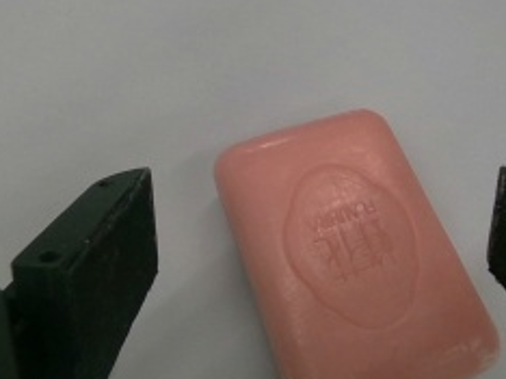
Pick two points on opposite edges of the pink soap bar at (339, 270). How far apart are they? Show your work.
Physical size ≈ 5.0 cm
Edge pixels: (257, 299), (444, 235)
Size in pixels = sqrt((444 - 257)^2 + (299 - 235)^2) = 198 px
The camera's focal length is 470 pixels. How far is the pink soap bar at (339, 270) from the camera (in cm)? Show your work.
Distance from the camera = focal length * physical size / size in pixels = 470 * 5.0 / 198 = 11.9 cm
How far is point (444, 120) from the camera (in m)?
0.17
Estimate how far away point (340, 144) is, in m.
0.13
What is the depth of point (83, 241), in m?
0.07
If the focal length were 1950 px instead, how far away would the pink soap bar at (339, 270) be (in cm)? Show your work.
Distance from the camera = focal length * physical size / size in pixels = 1950 * 5.0 / 198 = 49.2 cm
